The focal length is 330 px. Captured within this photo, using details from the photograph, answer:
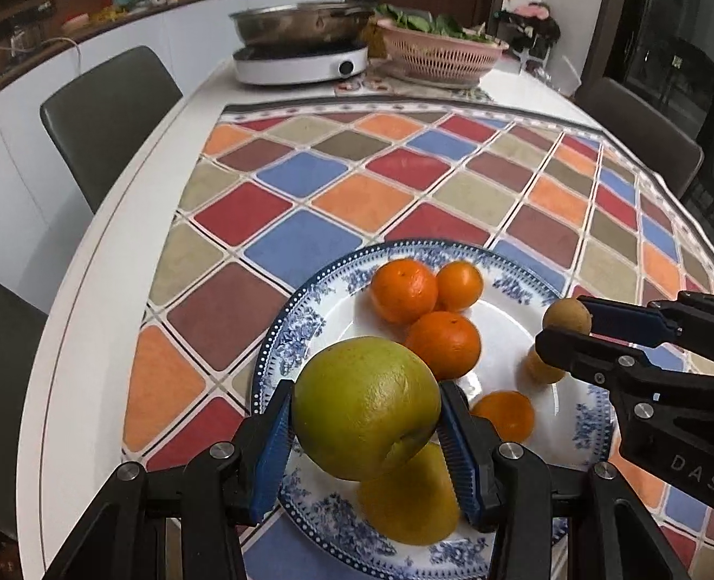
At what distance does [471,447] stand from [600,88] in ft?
3.001

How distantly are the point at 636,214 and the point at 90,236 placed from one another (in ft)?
2.128

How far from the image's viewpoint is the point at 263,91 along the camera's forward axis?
476 millimetres

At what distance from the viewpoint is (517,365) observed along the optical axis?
0.613ft

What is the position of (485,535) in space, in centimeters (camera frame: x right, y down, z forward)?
(6.2, 12.0, 12.2)

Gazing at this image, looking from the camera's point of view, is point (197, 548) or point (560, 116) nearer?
point (197, 548)

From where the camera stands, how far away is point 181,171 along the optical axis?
322 mm

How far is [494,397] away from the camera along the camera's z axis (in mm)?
148

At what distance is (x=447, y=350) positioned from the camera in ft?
0.530

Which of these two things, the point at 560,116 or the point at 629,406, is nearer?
the point at 629,406

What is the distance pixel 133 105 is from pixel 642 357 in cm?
80.0

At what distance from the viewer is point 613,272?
24.5 centimetres

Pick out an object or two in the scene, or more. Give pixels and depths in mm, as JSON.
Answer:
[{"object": "large green-yellow pear", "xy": [364, 406], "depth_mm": 87}, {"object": "blue-and-white plate", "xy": [310, 325], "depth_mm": 194}]

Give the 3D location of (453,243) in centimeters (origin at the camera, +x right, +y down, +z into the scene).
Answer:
(7.0, -3.4, 23.3)

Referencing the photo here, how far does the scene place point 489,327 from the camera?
0.667 ft

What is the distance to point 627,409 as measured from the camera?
0.244 ft

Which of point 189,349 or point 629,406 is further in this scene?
point 189,349

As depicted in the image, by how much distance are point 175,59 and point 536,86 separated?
1.574 metres
